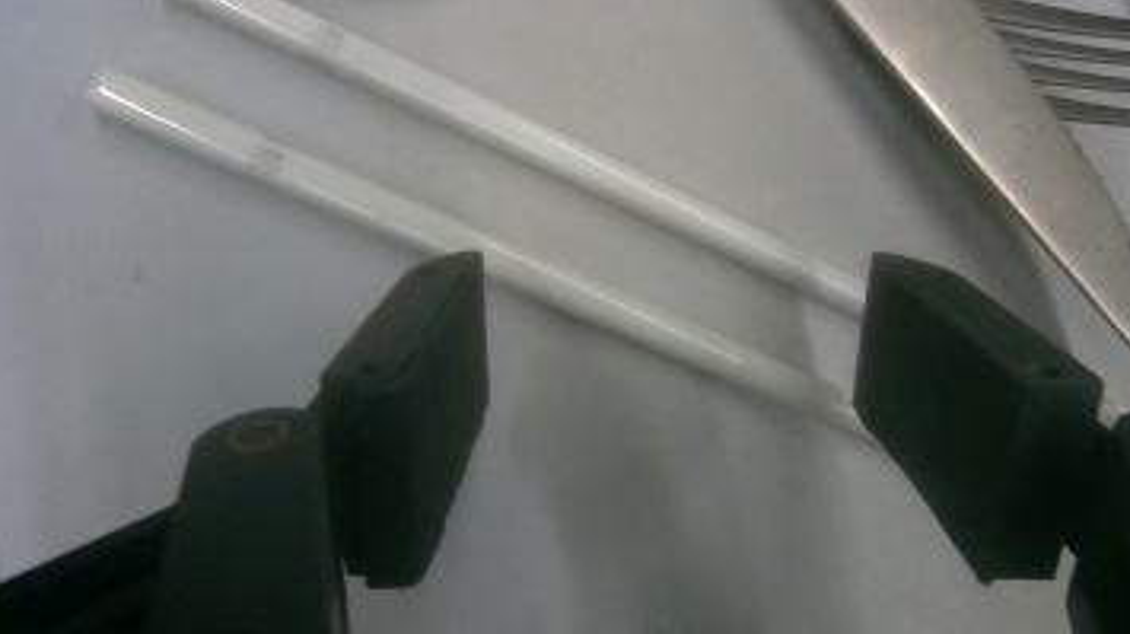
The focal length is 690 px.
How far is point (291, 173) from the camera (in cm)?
12.1
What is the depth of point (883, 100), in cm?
13.1
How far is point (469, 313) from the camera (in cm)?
8.3
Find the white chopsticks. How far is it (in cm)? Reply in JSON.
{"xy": [415, 230], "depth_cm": 12.1}
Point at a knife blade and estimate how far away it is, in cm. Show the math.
Pixel: (969, 74)
Edge pixels: (954, 146), (1031, 79)
Size in pixels = √((1031 - 954)² + (146 - 79)²) = 102 px
Real size ≈ 1.8 cm
Distance = focal length × real size / size in pixels = 690 × 1.8 / 102 = 12.2 cm
